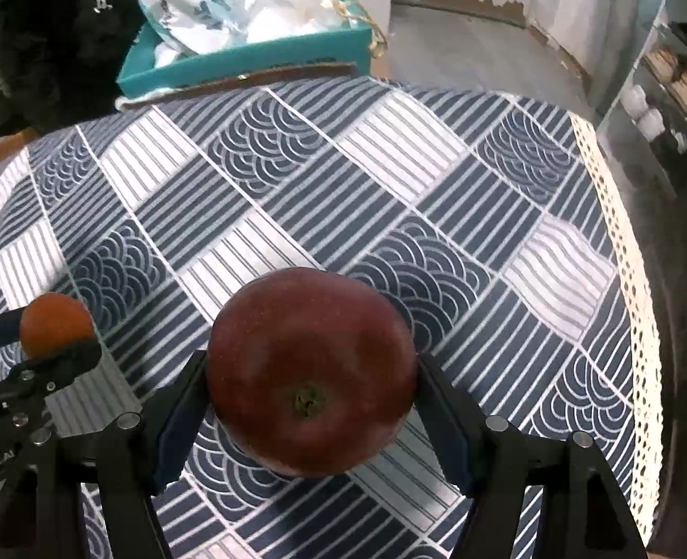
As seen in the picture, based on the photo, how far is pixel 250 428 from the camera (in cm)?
8.7

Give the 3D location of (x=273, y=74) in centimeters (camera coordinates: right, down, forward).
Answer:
(-8.6, -26.9, 35.9)

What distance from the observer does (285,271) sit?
10.7cm

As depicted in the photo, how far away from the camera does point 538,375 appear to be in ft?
0.555

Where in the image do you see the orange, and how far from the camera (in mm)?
(56,323), 112 mm

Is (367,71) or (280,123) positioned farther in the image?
(367,71)

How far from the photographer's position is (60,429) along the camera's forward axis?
0.146 meters

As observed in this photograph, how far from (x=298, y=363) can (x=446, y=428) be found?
4.6 centimetres

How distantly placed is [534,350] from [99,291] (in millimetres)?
300

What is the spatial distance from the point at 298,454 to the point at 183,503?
0.123 meters

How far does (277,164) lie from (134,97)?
1.021 ft

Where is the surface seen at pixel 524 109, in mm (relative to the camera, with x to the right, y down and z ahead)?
(161, -144, 224)

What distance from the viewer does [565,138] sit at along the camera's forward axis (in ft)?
0.714

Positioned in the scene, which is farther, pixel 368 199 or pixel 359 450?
pixel 368 199

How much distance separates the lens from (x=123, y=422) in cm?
6.6

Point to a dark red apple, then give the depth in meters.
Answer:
(309,370), 0.086 meters

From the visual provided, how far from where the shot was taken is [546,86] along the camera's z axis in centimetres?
88.2

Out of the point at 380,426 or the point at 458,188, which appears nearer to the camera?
the point at 380,426

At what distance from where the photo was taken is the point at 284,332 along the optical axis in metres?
0.088
